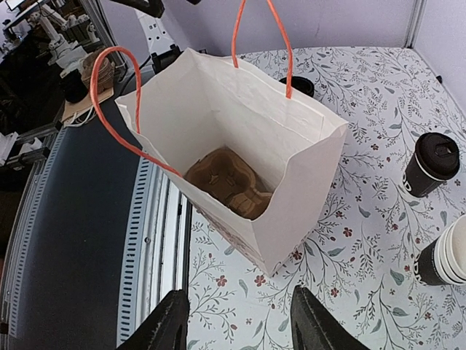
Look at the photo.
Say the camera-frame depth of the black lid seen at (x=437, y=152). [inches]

The z-distance from the camera to the black lid seen at (x=437, y=152) is 11.8 inches.

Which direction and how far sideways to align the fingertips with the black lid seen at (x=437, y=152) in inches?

The lateral offset of the black lid seen at (x=437, y=152) from the gripper fingertips is 12.7 inches to the right.

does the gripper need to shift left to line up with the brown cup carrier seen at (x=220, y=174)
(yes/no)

Yes

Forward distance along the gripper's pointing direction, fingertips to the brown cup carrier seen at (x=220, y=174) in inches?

The remaining forward travel before the fingers are even with the brown cup carrier seen at (x=220, y=174) is 13.8 inches.

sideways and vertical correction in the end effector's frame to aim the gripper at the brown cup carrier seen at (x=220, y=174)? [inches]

The in-plane displacement from the gripper axis to the brown cup carrier seen at (x=220, y=174) amounts to 0.9 inches to the left and 4.3 inches down.

